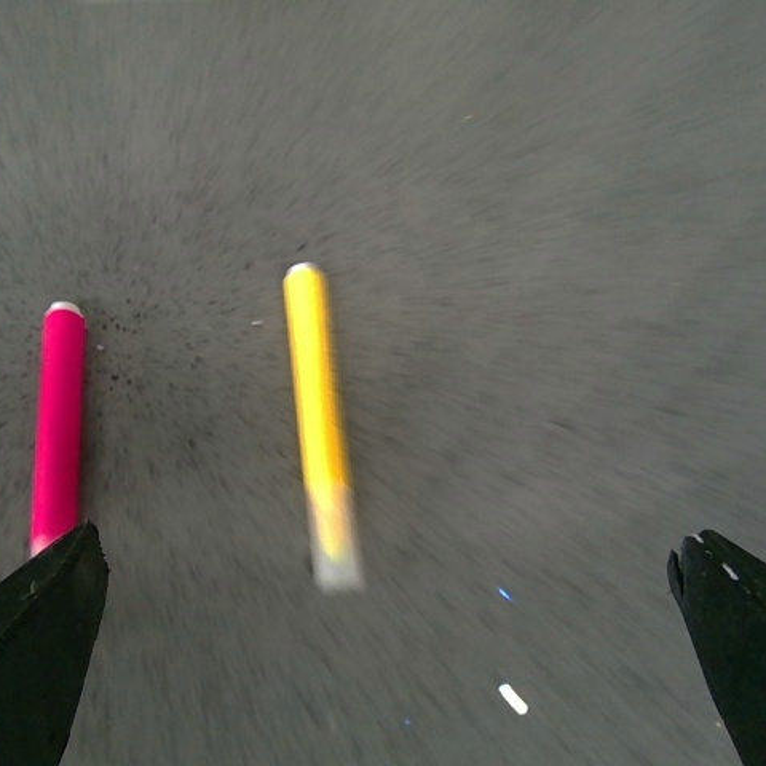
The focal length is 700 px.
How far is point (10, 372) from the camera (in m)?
0.288
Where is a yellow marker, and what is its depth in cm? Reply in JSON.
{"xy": [321, 399], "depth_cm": 27.5}
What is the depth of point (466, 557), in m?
0.259
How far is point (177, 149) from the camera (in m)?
0.344
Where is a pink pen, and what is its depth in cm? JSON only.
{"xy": [61, 423], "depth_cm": 26.7}
